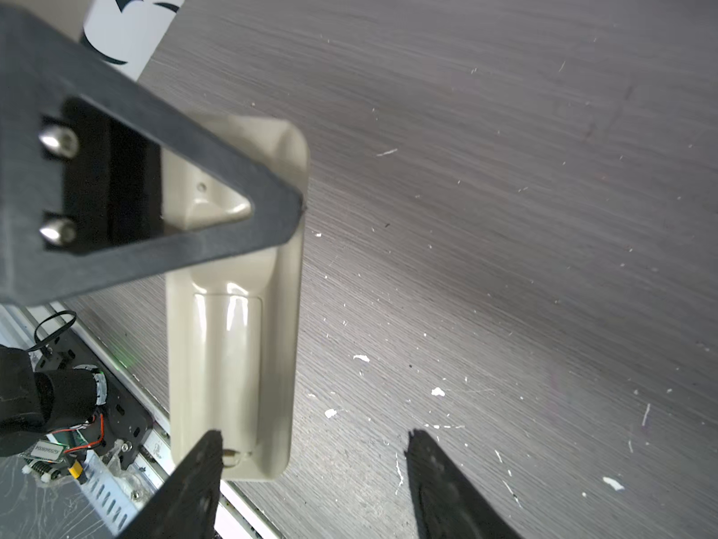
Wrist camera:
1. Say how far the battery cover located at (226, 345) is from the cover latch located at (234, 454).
The distance is about 4.1 cm.
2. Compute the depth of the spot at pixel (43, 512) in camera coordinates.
The camera is 31.4 cm from the spot at pixel (43, 512).
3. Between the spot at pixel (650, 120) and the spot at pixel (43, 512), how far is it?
~76.5 cm
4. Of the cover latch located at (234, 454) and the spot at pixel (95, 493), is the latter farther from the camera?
Yes.
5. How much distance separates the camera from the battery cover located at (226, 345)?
I'd say 9.9 cm.
